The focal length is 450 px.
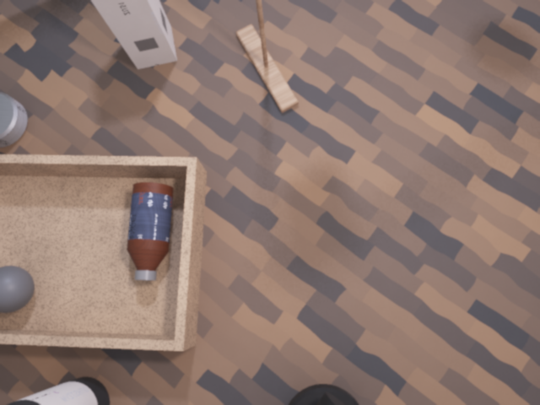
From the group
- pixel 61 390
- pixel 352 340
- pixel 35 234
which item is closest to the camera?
pixel 61 390

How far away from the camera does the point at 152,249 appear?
623mm

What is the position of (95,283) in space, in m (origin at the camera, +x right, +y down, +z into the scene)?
(-0.261, 0.122, 0.672)

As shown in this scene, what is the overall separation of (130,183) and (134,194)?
6.5 cm

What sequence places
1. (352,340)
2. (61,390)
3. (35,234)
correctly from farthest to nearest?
(35,234), (352,340), (61,390)

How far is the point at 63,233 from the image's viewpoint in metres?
0.691

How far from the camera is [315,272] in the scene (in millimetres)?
662

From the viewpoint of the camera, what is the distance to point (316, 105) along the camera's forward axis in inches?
28.20

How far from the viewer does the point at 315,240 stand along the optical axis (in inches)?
26.46

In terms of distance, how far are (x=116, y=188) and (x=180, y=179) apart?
102 mm

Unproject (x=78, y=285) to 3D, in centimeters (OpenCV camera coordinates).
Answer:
(-28.8, 12.5, 67.3)

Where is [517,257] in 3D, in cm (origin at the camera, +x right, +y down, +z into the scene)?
(36.0, 8.0, 65.1)

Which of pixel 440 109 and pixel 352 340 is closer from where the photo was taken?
pixel 352 340

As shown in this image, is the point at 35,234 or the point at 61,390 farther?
the point at 35,234

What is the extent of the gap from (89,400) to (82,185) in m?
0.316

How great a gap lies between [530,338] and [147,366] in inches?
21.39

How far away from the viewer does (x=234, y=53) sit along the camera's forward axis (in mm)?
743

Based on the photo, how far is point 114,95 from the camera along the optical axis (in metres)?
0.739

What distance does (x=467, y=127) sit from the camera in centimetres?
69.6

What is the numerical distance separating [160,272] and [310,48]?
1.413 feet

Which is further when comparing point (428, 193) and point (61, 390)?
point (428, 193)

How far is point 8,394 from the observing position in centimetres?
64.9

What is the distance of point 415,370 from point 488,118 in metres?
0.397
